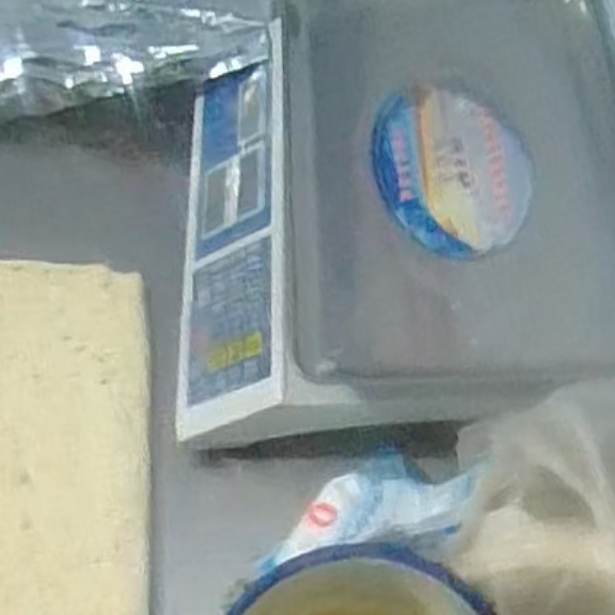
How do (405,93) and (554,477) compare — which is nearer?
(554,477)

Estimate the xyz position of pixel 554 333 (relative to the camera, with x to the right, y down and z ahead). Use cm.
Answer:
(15.2, 1.6, 56.7)

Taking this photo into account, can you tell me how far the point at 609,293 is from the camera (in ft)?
1.910

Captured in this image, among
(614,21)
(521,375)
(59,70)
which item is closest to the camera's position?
(521,375)

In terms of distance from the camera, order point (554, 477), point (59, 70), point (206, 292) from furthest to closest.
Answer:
point (59, 70) → point (206, 292) → point (554, 477)

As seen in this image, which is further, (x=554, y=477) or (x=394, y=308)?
(x=394, y=308)

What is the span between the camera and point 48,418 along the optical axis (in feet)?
2.142

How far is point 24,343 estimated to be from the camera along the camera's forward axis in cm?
67.9

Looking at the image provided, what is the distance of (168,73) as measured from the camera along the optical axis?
2.462 feet

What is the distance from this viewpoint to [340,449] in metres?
0.640

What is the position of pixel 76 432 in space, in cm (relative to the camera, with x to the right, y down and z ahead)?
(-15.9, 8.6, 64.5)

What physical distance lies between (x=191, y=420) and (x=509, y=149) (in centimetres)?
29.2

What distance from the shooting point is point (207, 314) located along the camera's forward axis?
2.143ft

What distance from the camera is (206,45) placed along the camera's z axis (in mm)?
752

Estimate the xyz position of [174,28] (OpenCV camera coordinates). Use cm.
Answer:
(-11.2, -23.4, 76.9)

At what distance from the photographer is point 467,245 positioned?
610mm

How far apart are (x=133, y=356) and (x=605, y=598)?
364 millimetres

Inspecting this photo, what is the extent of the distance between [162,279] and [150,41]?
217mm

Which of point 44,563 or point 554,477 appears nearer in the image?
point 554,477

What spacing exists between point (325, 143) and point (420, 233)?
0.110 m

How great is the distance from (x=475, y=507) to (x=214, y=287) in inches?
9.75

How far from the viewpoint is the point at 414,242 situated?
1.982ft

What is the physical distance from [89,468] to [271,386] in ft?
0.474
